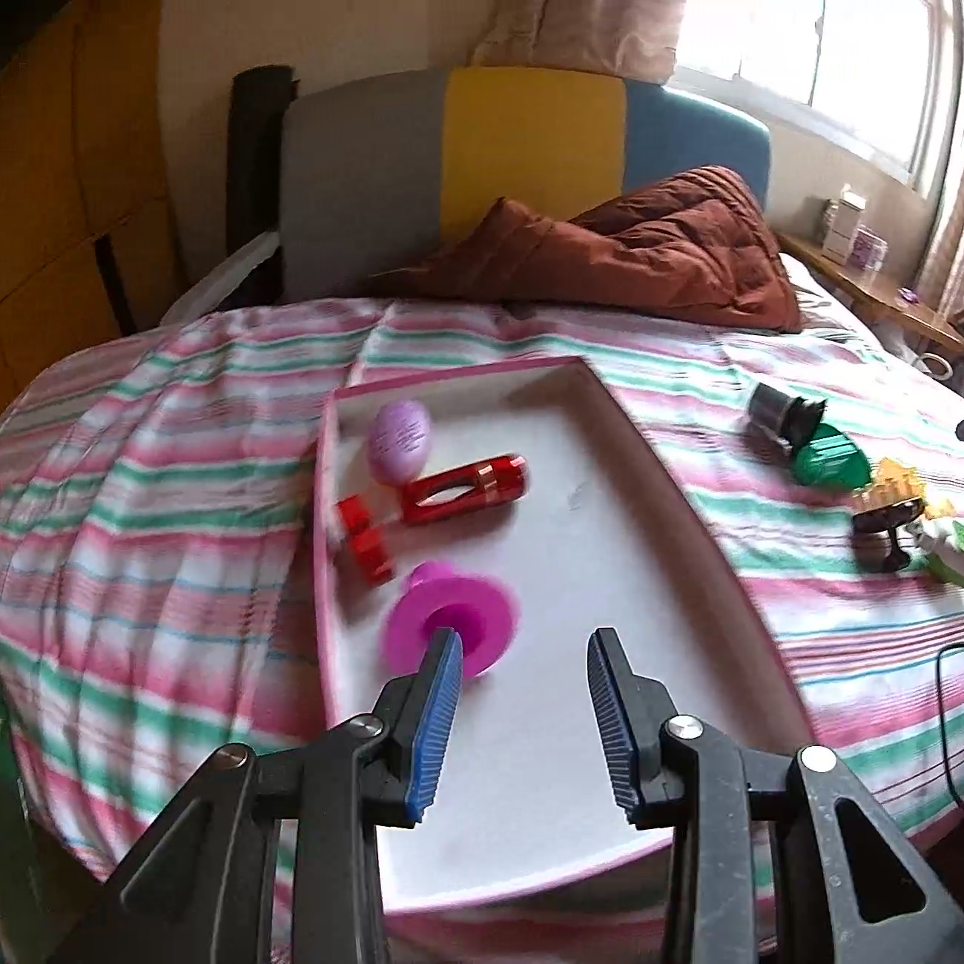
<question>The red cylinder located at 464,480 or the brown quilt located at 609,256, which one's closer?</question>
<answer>red cylinder</answer>
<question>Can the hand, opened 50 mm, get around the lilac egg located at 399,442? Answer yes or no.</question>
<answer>Yes</answer>
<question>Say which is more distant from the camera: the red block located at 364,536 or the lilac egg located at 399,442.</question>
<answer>lilac egg</answer>
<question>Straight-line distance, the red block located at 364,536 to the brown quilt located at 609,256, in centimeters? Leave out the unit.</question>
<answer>36.3</answer>
